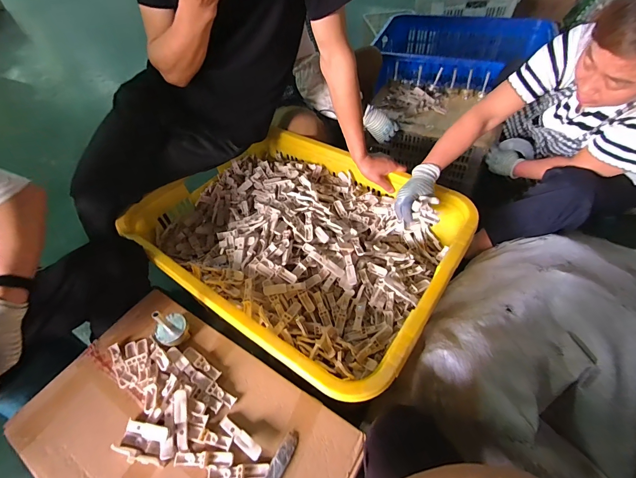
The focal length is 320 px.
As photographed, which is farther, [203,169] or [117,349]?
[203,169]

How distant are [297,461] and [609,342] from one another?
797 millimetres

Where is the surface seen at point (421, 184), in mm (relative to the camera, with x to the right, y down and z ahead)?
(273, -144, 847)

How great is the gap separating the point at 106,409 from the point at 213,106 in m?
0.792

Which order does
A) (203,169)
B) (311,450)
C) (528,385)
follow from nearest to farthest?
(311,450) → (528,385) → (203,169)

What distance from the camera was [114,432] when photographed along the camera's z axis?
2.038 feet

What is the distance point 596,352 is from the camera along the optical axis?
2.510ft

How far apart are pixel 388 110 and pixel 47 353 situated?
164.3 centimetres

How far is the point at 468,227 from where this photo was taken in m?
0.821

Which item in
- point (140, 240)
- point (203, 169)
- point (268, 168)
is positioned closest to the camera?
point (140, 240)

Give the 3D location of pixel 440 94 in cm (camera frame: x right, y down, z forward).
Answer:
(65.3, -76.6, 171.8)

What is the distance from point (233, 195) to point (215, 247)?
0.237 meters

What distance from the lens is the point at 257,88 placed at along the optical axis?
90.8 centimetres

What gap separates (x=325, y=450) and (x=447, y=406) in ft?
1.127

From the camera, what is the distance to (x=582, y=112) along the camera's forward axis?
98.6 centimetres

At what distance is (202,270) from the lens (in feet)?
2.825

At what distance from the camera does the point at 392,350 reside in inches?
24.01

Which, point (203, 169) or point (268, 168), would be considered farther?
point (268, 168)

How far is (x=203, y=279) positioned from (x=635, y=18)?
1098 millimetres

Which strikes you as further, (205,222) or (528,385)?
(205,222)

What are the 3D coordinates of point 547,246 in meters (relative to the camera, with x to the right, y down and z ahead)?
(0.709, 0.025, 0.977)

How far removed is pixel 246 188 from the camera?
44.59 inches

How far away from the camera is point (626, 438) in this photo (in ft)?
2.161
